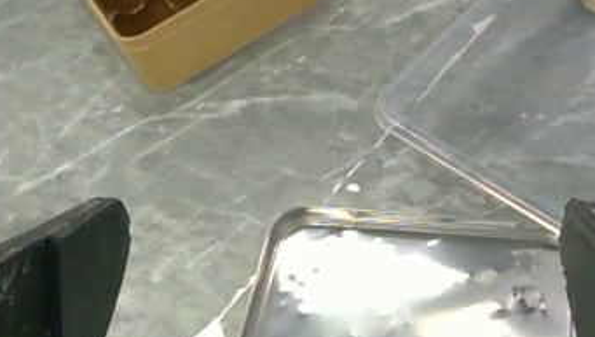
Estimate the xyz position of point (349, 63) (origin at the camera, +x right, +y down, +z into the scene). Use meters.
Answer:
(0.039, -0.077, 0.554)

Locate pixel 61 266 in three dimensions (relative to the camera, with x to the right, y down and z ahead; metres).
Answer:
(-0.036, 0.015, 0.123)

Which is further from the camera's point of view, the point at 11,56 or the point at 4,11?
the point at 4,11

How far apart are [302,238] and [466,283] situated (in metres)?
0.106

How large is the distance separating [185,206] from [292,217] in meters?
0.076

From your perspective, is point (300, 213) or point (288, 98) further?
point (288, 98)

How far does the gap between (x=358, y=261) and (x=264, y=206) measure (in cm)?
7.7

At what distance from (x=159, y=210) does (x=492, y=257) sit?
22.2cm

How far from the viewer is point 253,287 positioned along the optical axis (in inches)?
18.22

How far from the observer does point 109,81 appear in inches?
24.00

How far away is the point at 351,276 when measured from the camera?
0.451 metres

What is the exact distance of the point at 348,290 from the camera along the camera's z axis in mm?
446

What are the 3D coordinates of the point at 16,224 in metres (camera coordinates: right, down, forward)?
(-0.192, 0.037, 0.544)

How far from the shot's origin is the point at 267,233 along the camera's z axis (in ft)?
1.592

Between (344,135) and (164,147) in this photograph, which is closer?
(344,135)

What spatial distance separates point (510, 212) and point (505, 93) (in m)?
0.095

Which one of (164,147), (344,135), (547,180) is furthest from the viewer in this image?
(164,147)

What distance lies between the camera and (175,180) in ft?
1.740

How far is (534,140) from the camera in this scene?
18.64 inches

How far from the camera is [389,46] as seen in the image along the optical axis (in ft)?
1.818

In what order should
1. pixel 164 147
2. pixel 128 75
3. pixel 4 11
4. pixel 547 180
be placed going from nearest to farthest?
pixel 547 180, pixel 164 147, pixel 128 75, pixel 4 11

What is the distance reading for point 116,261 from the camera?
0.149 meters

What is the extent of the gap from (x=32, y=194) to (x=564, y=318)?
371mm
